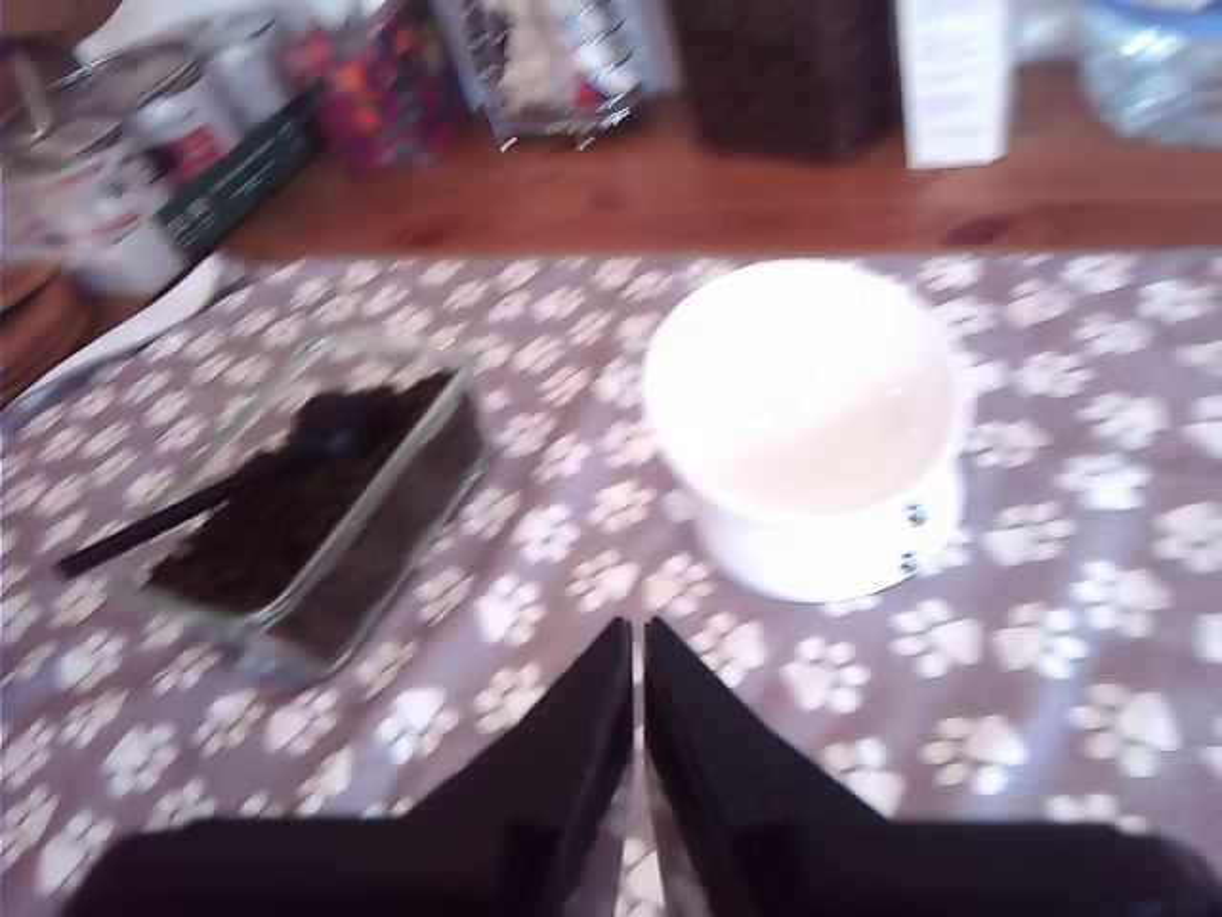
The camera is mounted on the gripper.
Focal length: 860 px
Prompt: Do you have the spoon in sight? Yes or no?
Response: yes

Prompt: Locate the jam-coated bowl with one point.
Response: no jam-coated bowl in view

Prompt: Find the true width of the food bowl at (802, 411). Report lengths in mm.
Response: 124 mm

